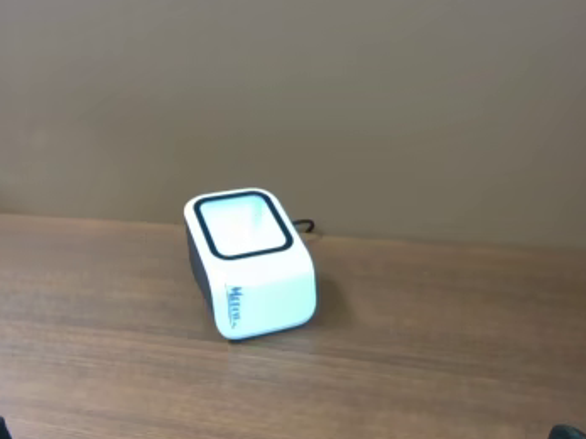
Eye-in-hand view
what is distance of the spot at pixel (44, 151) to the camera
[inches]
26.3 in
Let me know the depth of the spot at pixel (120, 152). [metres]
0.649 m
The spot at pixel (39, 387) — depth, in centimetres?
38.8 cm
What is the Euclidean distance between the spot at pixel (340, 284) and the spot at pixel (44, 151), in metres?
0.404 m
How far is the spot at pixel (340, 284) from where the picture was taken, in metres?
0.530 m
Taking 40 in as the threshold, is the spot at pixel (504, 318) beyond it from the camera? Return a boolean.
False
